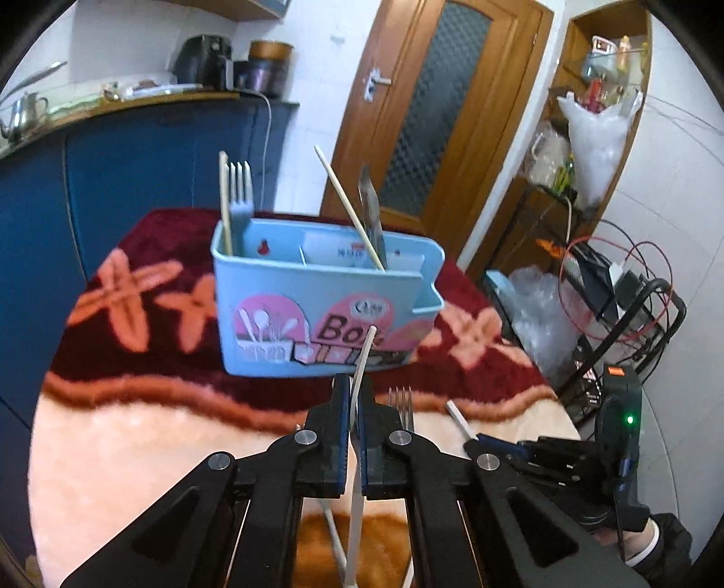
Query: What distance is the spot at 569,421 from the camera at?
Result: 10.6 inches
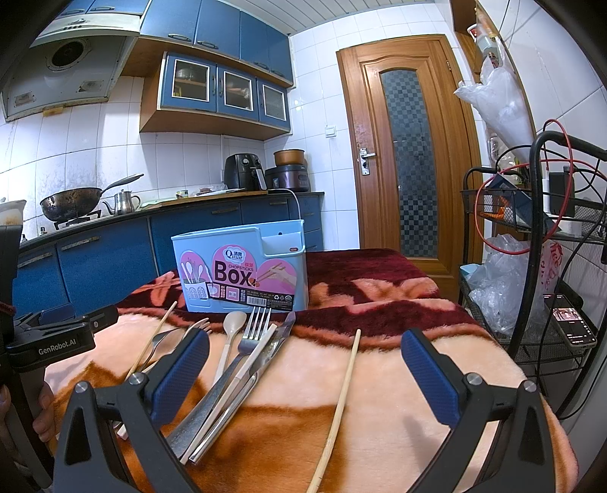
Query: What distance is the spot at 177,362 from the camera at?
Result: 3.0 inches
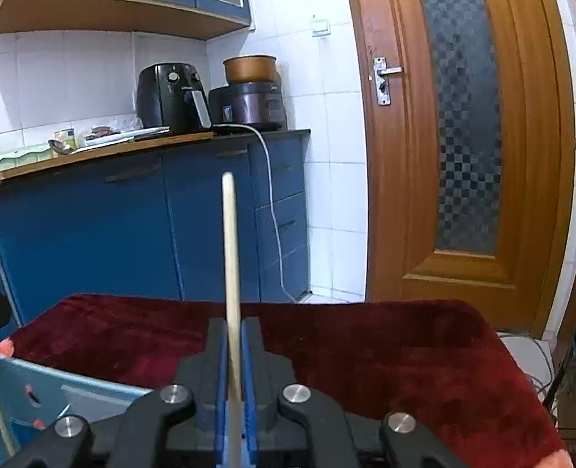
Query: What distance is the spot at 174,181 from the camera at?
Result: 34.6 inches
